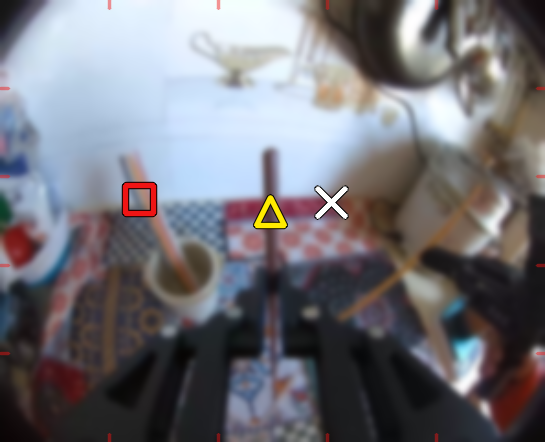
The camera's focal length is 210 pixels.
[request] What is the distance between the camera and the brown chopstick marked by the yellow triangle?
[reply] About 10.1 centimetres.
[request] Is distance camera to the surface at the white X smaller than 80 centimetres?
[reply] yes
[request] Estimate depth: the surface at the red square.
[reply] The camera is 21.1 centimetres from the surface at the red square.
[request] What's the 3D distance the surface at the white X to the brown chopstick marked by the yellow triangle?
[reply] Around 37.4 centimetres.
